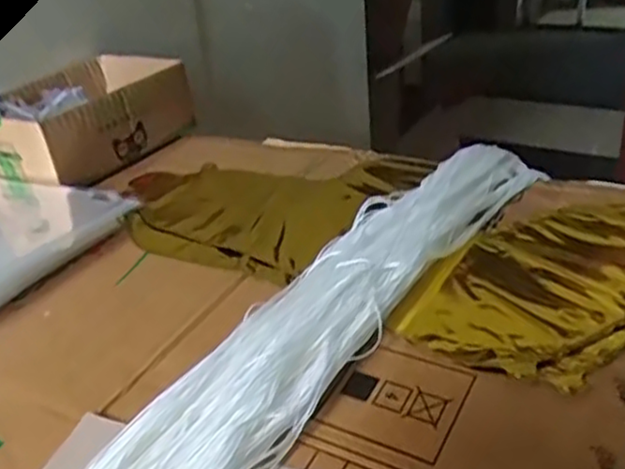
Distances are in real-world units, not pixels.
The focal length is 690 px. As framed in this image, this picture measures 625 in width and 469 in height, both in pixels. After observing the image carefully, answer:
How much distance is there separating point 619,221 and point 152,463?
0.355 metres

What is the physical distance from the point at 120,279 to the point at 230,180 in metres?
0.151

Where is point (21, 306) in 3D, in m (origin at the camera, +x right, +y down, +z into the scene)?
(-0.198, 0.049, 0.462)

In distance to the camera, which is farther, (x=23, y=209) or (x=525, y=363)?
(x=23, y=209)

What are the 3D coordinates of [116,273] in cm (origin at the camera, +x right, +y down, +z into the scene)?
(-13.9, 2.8, 48.3)

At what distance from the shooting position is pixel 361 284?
1.316 ft

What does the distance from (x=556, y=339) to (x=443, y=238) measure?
0.329ft

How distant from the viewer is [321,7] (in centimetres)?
134.5

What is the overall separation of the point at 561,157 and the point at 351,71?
50.33 inches

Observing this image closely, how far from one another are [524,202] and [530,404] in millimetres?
220

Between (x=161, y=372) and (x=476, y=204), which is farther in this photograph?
(x=476, y=204)

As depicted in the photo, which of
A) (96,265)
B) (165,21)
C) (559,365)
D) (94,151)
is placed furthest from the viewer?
(165,21)

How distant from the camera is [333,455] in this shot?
326mm

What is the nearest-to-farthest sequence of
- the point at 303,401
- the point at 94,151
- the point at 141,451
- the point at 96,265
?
the point at 141,451, the point at 303,401, the point at 96,265, the point at 94,151

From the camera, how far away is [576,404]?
0.346 meters

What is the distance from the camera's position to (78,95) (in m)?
0.731

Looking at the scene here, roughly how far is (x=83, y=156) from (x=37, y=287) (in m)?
0.165

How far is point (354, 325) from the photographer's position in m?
0.384

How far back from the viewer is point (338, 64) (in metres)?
1.418

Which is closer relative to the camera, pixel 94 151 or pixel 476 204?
pixel 476 204

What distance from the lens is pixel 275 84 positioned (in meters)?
1.456

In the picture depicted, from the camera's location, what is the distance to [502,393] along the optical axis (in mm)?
355

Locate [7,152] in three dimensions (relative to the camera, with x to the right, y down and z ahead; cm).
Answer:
(-27.3, -7.3, 60.6)
